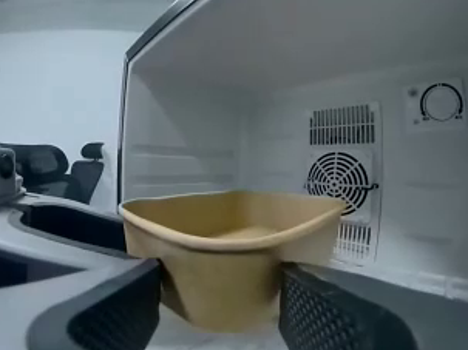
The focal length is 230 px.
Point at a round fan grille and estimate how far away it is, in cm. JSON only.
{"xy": [337, 175], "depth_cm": 27.6}
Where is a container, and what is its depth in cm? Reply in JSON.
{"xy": [220, 247], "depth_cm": 8.4}
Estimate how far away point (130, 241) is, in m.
0.106
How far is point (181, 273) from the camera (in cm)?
9.1
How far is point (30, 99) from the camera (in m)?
2.142
